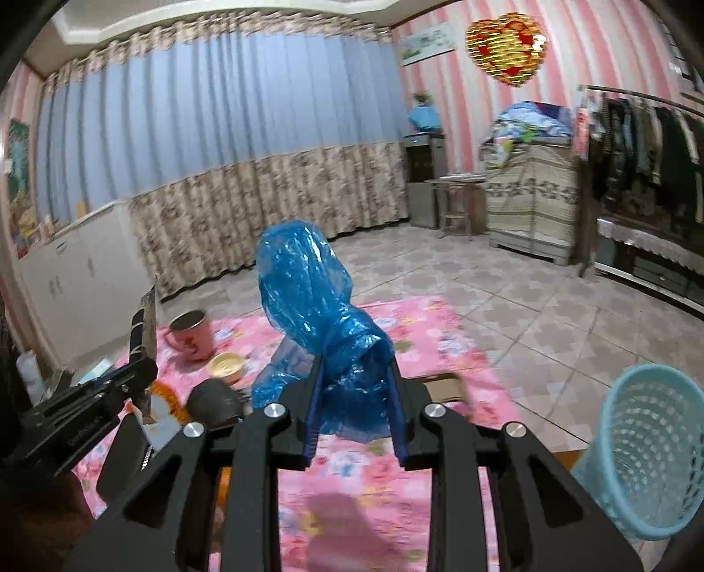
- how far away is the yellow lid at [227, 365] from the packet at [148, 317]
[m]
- 0.21 metres
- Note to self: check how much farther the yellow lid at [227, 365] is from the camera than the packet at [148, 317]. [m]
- By about 0.19 metres.
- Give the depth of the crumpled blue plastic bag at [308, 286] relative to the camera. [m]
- Around 0.13 metres.
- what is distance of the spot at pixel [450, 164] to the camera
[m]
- It's 2.50 metres away.
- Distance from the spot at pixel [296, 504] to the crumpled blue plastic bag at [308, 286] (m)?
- Straight line: 0.20 metres.
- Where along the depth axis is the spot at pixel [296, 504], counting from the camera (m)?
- The spot at pixel [296, 504] sits about 0.18 metres away.
